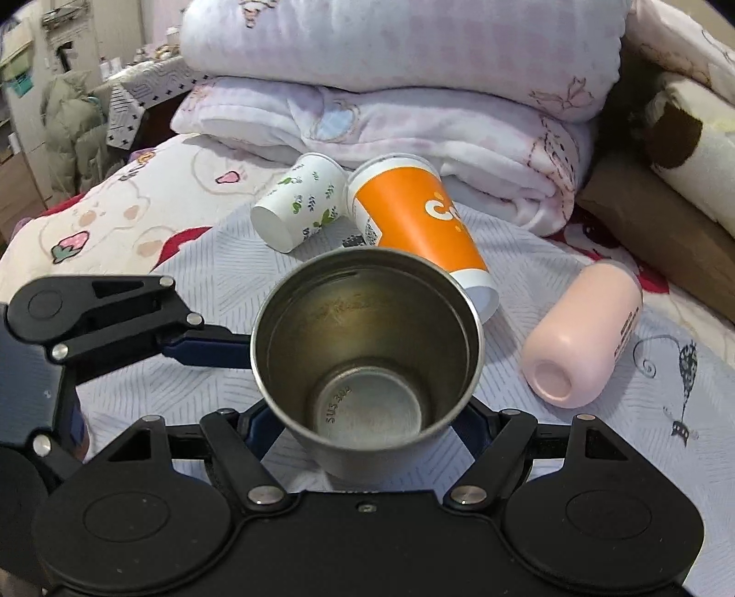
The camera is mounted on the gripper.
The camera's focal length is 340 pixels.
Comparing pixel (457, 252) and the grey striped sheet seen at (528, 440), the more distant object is pixel (457, 252).
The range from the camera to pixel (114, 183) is 445 mm.
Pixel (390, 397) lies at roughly 134 mm from the camera.
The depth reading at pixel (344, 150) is 357 mm.
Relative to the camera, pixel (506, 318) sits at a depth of 244 mm.
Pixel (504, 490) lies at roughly 60 mm from the camera.
